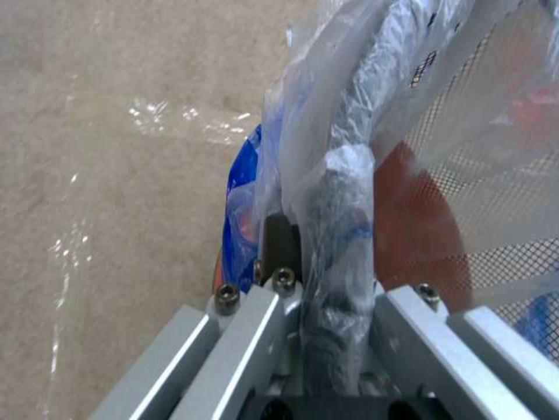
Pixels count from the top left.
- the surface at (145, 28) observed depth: 42.3 cm
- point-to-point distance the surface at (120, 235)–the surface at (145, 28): 23.8 cm
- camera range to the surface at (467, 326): 7.6 cm
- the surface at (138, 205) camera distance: 36.0 cm
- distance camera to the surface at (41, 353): 29.6 cm
